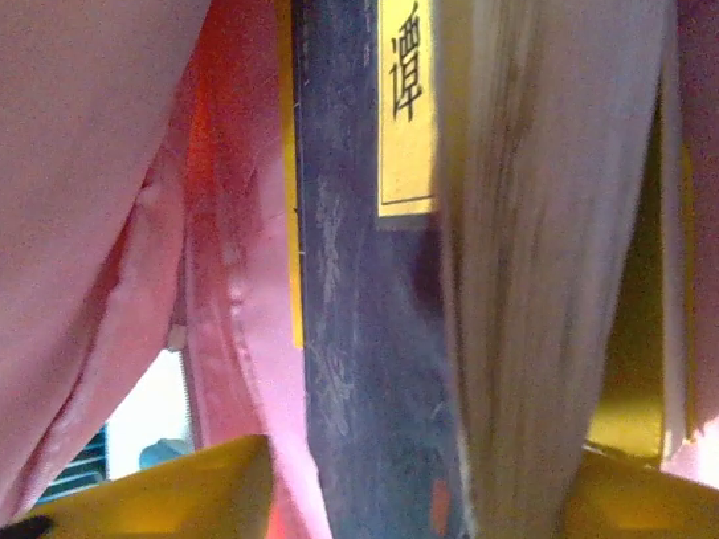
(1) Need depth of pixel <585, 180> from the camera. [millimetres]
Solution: 66 mm
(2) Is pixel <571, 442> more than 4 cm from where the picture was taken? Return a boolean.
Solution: True
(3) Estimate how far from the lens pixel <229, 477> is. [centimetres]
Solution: 7.6 cm
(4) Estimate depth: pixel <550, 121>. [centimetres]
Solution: 6.6 cm
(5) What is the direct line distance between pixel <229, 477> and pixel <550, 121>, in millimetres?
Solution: 66 mm
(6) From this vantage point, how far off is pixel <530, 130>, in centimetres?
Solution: 6.6 cm
